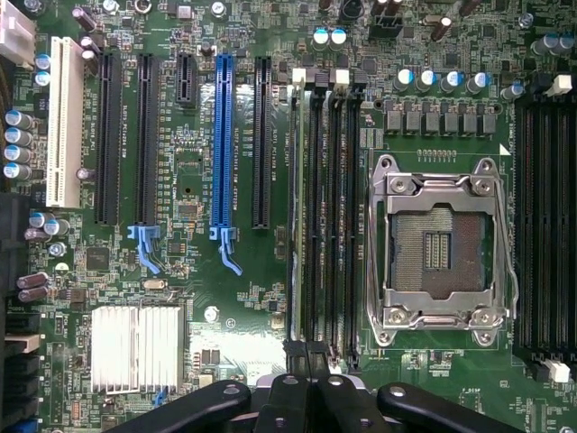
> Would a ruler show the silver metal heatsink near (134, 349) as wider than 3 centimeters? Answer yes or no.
Yes
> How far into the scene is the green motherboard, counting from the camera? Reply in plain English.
19.4 centimeters, roughly.
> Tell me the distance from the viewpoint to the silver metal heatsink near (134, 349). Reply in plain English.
The depth is 18.1 centimeters.
